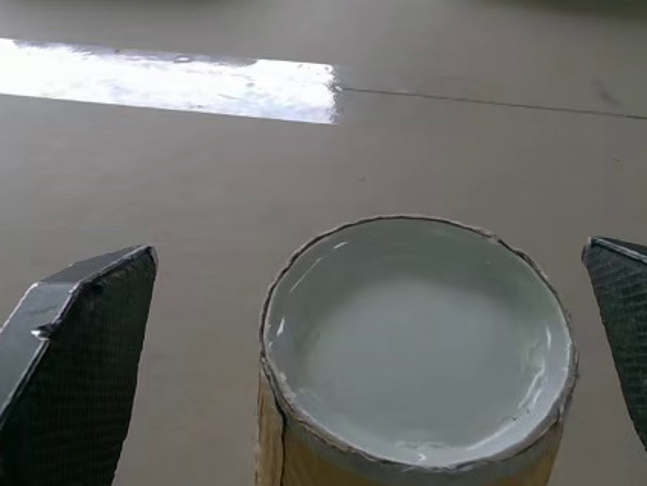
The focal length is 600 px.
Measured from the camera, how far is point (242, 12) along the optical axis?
35.5 cm

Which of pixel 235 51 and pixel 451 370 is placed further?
pixel 235 51

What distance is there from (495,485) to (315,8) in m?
0.328

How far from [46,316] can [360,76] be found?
0.826ft

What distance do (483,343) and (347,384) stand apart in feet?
0.074

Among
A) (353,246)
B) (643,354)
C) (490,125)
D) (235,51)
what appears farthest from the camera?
(235,51)

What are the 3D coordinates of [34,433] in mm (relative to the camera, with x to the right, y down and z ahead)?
(-30, 20, 63)

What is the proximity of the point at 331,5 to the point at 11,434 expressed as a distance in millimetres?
349

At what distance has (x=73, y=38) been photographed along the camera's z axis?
1.086 ft

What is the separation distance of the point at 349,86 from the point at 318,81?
0.051ft

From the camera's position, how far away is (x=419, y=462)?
0.263 feet

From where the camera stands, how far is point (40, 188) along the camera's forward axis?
0.238 m

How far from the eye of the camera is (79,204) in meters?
0.230

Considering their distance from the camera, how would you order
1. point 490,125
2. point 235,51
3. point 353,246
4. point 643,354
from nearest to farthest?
point 643,354
point 353,246
point 490,125
point 235,51

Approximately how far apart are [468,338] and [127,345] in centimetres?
5.1

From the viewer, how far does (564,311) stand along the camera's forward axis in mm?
98

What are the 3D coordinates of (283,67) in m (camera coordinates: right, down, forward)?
(-0.021, -0.091, 0.306)

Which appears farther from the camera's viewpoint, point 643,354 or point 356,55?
point 356,55

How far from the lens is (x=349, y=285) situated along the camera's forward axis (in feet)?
0.332

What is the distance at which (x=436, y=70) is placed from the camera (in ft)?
0.989

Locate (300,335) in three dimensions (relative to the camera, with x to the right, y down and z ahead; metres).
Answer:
(-0.004, 0.014, 0.095)

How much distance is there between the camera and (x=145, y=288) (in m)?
0.091
